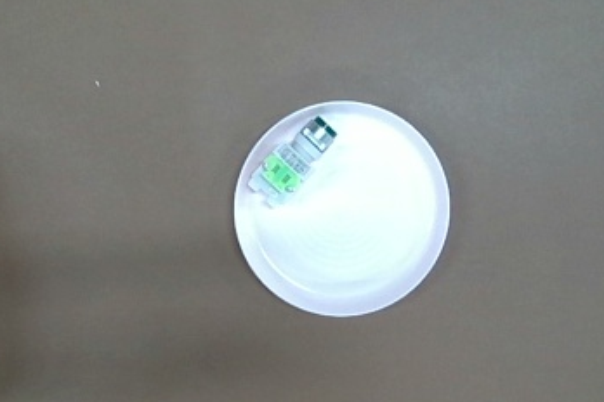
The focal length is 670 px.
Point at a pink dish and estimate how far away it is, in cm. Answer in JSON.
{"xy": [372, 250], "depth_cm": 59.5}
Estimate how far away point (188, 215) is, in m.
0.606
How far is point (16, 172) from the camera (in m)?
0.609
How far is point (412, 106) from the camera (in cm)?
57.6
